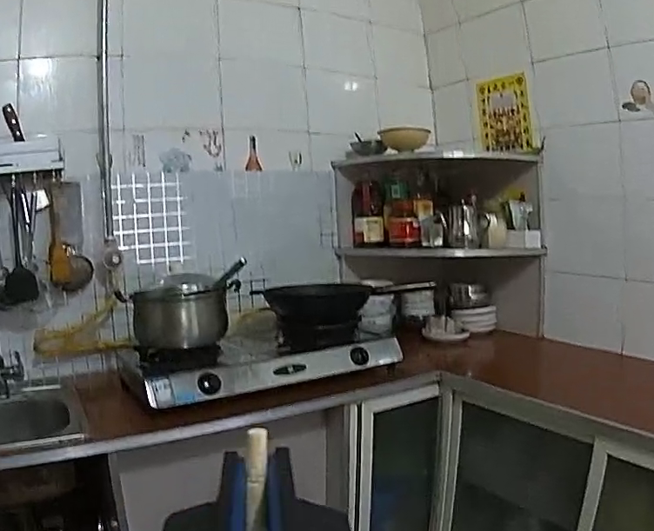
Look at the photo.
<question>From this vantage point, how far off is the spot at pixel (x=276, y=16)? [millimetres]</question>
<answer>It's about 1792 mm away.</answer>
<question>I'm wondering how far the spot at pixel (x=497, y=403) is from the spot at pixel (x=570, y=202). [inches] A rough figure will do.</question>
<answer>About 31 in, straight-line.</answer>
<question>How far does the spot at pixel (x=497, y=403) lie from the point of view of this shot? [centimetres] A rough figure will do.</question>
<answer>Looks like 128 cm.</answer>
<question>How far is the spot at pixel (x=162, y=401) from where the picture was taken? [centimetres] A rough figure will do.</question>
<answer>Around 109 cm.</answer>
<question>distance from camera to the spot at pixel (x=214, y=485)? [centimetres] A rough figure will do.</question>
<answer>115 cm, roughly.</answer>
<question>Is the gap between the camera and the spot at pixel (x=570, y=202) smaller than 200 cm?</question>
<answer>yes</answer>
